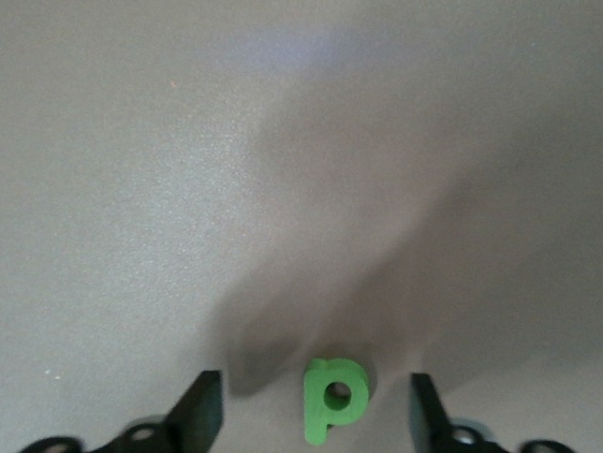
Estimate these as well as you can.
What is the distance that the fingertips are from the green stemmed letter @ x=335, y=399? 0.8 cm
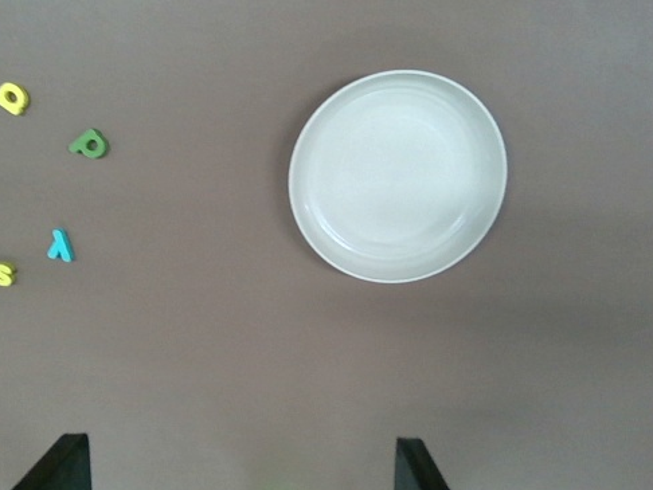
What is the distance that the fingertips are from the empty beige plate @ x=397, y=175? 38.0 cm
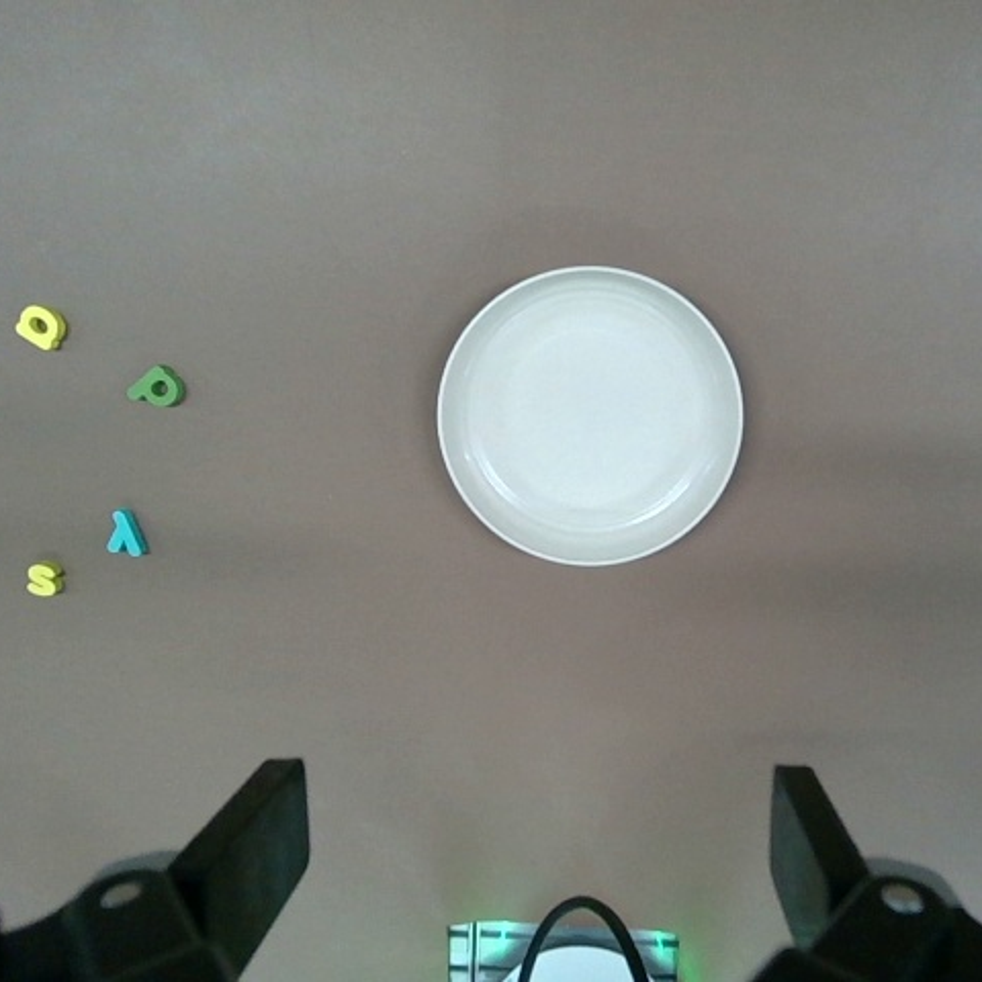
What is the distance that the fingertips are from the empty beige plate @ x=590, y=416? 38.8 cm
